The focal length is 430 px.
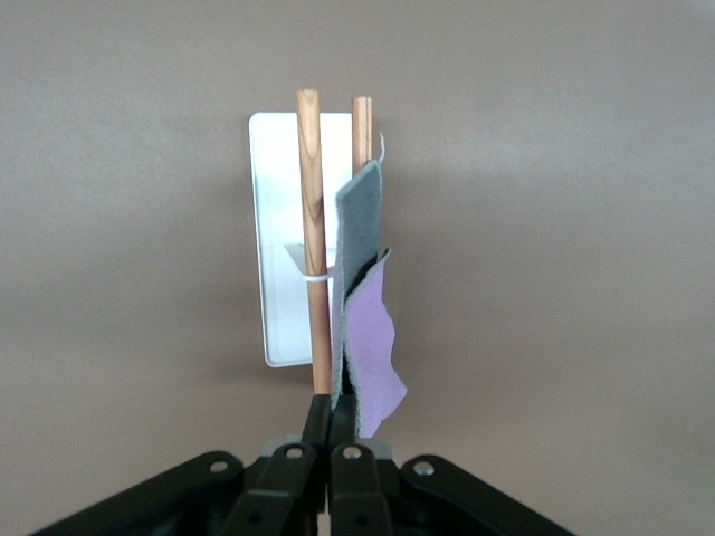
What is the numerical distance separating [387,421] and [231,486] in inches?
15.86

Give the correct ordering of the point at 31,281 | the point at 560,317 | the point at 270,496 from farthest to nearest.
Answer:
the point at 560,317 > the point at 31,281 > the point at 270,496

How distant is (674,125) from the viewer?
0.496 meters

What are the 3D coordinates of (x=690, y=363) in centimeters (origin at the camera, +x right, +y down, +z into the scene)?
(44.9, 12.3, 58.4)

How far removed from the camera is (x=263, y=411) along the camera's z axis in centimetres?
45.0

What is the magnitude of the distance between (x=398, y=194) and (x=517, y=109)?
155mm

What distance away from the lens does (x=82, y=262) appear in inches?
14.89

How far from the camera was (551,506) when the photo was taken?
580 millimetres

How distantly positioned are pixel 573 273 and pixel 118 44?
1.671ft

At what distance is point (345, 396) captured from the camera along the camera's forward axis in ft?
0.519

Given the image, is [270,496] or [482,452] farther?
[482,452]

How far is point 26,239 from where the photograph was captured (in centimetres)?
36.4

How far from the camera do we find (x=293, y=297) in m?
0.429

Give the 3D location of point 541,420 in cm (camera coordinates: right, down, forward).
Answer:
(22.7, 18.6, 54.3)

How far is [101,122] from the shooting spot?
35.9cm

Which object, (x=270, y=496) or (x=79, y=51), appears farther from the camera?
(x=79, y=51)

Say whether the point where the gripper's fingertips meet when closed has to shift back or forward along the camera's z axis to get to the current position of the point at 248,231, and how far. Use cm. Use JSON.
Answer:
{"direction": "forward", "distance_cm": 24.3}

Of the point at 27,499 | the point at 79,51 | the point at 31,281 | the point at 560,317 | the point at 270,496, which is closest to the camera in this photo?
the point at 270,496

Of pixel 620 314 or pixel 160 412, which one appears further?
pixel 620 314

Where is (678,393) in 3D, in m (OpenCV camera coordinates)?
(0.437, 0.167, 0.591)

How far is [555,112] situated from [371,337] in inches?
15.48

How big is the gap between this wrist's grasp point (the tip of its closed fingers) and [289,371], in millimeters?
293

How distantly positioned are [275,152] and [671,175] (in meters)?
0.463

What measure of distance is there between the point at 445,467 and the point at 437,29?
41.3cm

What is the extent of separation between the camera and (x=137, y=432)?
1.386 ft

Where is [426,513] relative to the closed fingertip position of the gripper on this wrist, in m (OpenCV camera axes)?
(0.026, -0.003, -0.058)

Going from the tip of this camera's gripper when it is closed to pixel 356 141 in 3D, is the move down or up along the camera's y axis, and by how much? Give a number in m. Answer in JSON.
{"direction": "up", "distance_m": 0.157}
